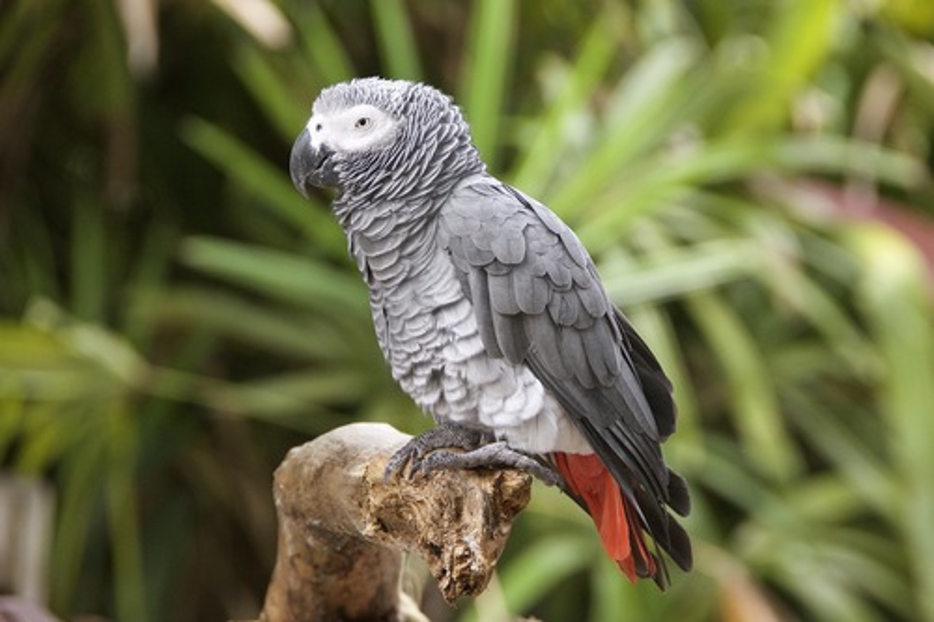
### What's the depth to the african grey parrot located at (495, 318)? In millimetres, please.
~1062 millimetres.

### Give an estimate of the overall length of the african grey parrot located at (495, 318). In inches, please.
~12.2 inches.

